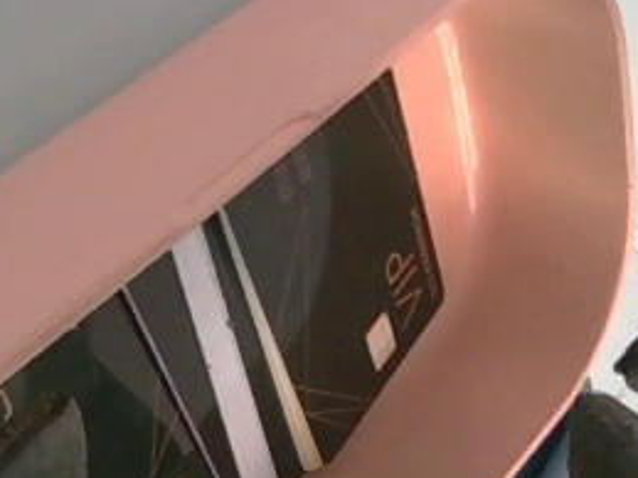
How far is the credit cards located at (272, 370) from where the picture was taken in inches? 7.8
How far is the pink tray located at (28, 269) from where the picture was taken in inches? 4.9
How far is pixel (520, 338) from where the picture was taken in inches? 9.2
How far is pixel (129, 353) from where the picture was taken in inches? 6.7
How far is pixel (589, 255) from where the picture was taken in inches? 9.0
